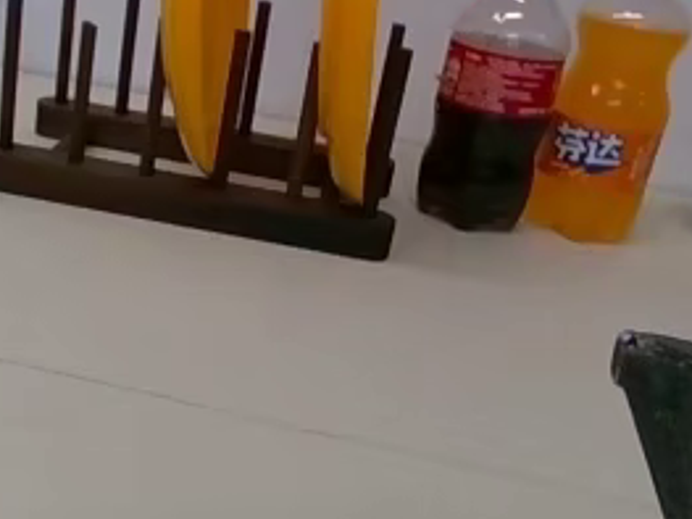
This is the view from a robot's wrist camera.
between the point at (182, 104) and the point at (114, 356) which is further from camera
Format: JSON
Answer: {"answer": "point at (182, 104)"}
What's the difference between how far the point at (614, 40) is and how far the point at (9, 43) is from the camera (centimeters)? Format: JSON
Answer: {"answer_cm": 10.3}
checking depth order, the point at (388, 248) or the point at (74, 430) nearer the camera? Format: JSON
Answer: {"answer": "point at (74, 430)"}
